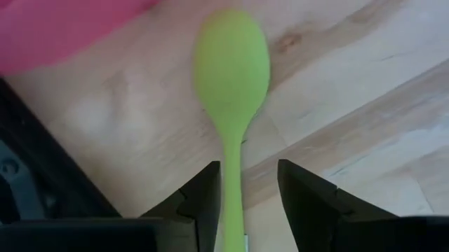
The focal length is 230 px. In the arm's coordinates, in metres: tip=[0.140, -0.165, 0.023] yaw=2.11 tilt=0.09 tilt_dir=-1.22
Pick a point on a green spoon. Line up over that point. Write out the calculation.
Green spoon: pixel (231, 58)
Spot straight below the gripper: (247, 138)
Gap right in the image ≈ -0.010 m
Gap up in the image ≈ 0.049 m
Image right, in the arm's axes = (cos(yaw), sin(yaw)) = (cos(2.11), sin(2.11)) = (-0.513, 0.858)
Image up, in the arm's axes = (-sin(yaw), cos(yaw)) = (-0.858, -0.513)
Move = gap right × image right + gap up × image up = -0.010 × (-0.513, 0.858) + 0.049 × (-0.858, -0.513) = (-0.037, -0.034) m
Goal = tip + move = (0.140, -0.165) + (-0.037, -0.034) = (0.103, -0.199) m
Length of the move = √((-0.037)² + (-0.034)²) = 0.050 m
Lined up already (within 0.02 m)? 0.050 ≥ 0.02, so no
